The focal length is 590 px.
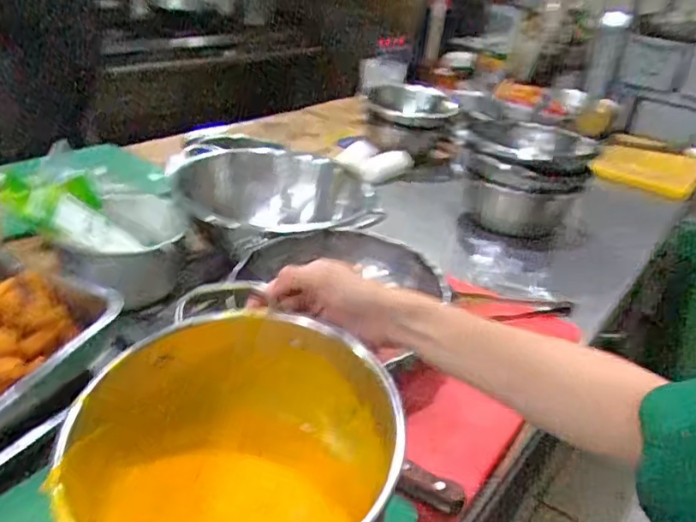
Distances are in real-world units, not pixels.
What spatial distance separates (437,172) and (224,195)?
2.252 feet

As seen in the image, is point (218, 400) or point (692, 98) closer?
point (218, 400)

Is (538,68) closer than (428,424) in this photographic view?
No

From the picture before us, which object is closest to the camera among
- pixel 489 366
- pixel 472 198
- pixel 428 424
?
pixel 489 366

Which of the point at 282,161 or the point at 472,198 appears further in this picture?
the point at 472,198

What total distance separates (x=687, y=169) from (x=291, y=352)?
1.711 meters

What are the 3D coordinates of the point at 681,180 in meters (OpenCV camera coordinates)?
(0.997, -0.239, 1.751)

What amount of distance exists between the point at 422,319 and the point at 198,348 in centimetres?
19.0

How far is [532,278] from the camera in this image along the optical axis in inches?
44.41

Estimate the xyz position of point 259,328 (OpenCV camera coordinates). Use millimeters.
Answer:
(-74, 57, 496)

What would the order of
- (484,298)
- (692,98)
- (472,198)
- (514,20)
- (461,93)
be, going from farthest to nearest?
(692,98) > (514,20) > (461,93) > (472,198) > (484,298)

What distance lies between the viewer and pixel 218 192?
1.035m

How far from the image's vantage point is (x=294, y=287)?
47.7 cm

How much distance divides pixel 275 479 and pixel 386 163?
110.9 centimetres

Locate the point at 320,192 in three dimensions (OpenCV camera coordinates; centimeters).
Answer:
(-4.9, -12.4, 105.5)

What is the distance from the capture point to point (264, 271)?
887 mm

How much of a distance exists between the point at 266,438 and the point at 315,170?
0.684 metres

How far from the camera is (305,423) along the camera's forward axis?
0.509 meters

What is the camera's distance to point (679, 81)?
7.680 feet

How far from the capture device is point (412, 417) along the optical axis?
706mm

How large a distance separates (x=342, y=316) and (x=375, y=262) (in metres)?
0.397

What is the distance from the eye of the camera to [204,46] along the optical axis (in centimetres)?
267.7

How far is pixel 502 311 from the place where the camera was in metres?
0.893
